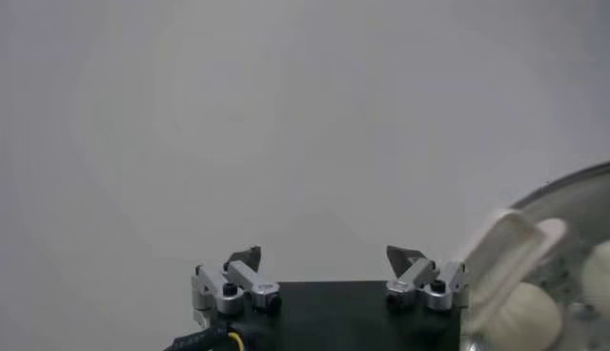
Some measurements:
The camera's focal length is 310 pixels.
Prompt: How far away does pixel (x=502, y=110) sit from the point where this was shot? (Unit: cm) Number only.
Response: 62.3

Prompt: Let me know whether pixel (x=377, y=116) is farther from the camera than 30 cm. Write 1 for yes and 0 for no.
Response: 1

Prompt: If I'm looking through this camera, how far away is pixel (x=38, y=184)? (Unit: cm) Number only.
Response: 57.3

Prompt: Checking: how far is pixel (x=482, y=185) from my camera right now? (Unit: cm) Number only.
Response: 60.0

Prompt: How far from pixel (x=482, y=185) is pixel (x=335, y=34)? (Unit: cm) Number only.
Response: 41.5

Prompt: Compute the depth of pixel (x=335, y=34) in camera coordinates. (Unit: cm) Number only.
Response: 63.3

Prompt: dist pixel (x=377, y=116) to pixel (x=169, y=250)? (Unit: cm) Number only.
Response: 46.8

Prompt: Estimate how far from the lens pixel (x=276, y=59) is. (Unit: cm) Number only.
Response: 62.2

